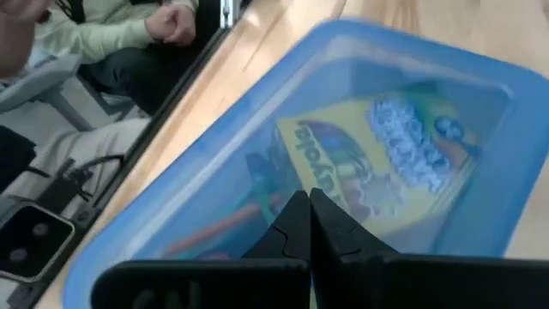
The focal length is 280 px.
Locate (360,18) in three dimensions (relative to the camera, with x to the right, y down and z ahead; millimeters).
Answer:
(94, -155, 313)

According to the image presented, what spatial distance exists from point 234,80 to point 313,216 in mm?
253

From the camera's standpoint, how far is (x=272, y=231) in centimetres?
7.1

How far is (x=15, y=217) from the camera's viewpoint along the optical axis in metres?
0.179

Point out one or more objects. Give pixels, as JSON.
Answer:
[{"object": "seated person", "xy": [129, 34]}, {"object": "yellow-green crayon box", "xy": [377, 163]}]

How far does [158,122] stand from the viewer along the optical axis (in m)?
0.291

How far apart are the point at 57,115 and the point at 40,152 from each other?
0.195m

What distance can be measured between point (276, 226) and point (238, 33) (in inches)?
14.07

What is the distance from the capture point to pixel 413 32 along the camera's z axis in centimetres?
27.0

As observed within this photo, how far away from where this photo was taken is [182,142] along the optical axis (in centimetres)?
26.0

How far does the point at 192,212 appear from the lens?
0.585 ft

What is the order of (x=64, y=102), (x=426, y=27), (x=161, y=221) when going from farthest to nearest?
(x=64, y=102), (x=426, y=27), (x=161, y=221)

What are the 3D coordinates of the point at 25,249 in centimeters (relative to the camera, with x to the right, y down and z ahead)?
(-16.9, 6.3, 18.4)

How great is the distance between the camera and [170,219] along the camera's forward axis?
177 millimetres

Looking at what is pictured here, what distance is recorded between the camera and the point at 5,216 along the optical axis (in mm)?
174

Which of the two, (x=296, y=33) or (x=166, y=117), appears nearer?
(x=166, y=117)

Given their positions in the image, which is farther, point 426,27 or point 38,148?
point 38,148

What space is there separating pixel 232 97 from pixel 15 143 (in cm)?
56.8
